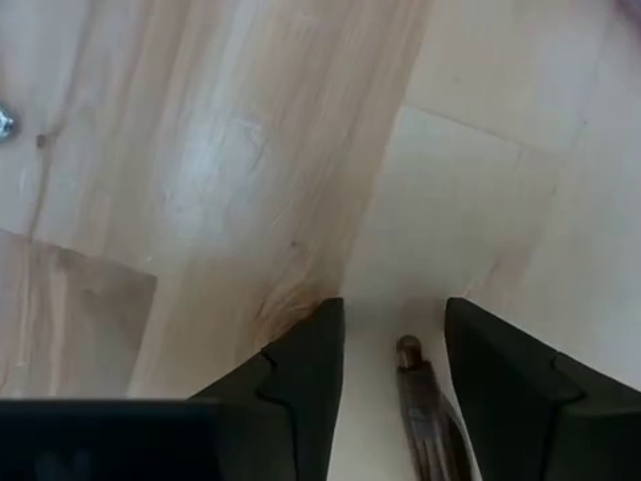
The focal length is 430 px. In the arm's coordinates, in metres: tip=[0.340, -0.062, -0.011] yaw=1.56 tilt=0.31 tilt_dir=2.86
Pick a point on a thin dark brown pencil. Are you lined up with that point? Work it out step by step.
Thin dark brown pencil: at (422, 408)
Going straight down, the gripper lands at: (398, 319)
Error right in the image ~ 0.005 m
Error up in the image ~ -0.022 m
Image right, in the arm's axes = (cos(yaw), sin(yaw)) = (cos(1.56), sin(1.56)) = (0.011, 1.000)
Image up, in the arm's axes = (-sin(yaw), cos(yaw)) = (-1.000, 0.011)
Move = error right * image right + error up * image up = 0.005 * (0.011, 1.000) + (-0.022) * (-1.000, 0.011) = (0.022, 0.005) m
New position = tip + move = (0.340, -0.062) + (0.022, 0.005) = (0.362, -0.057) m
Length of the move = sqrt(0.022**2 + 0.005**2) = 0.023 m
Lined up (within 0.02 m)? 0.023 >= 0.02, so no
